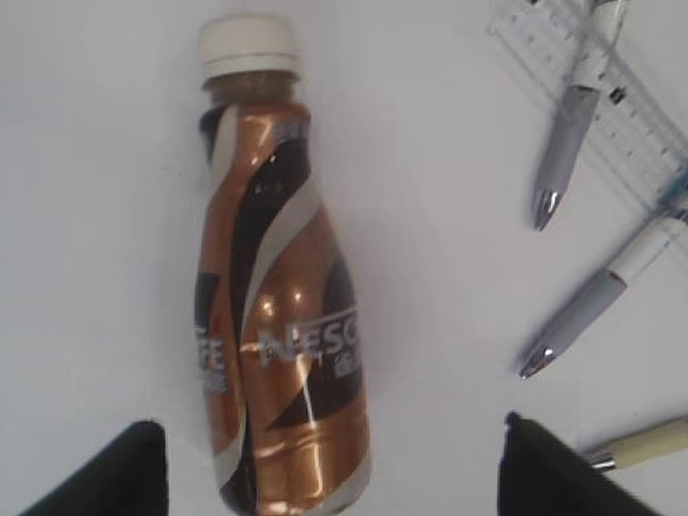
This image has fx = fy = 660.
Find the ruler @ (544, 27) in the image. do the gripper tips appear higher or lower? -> lower
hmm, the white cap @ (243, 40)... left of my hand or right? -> left
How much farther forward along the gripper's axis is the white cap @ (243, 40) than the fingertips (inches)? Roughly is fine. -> 5
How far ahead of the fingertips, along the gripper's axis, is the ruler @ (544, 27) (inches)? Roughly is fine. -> 7
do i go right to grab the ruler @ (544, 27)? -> yes
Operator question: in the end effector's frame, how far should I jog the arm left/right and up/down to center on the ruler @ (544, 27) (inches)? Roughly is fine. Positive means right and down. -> [3, -3]
